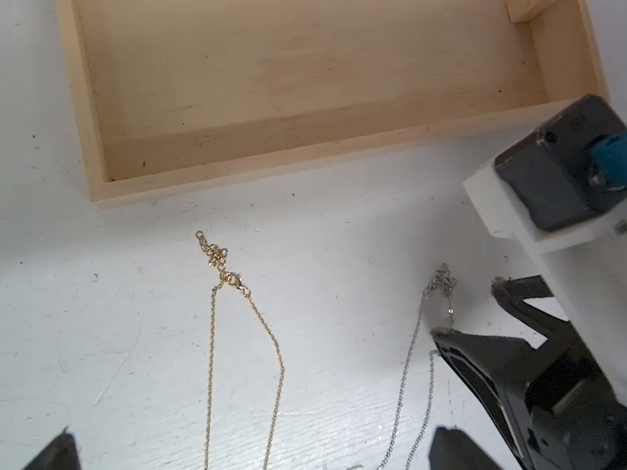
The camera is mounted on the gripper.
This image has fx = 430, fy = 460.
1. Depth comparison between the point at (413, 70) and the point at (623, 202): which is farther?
point at (413, 70)
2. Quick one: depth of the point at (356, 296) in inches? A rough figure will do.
10
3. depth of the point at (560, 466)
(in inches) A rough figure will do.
7
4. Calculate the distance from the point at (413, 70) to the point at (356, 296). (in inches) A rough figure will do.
5
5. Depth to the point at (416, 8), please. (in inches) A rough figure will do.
11
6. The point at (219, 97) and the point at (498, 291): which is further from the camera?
point at (498, 291)
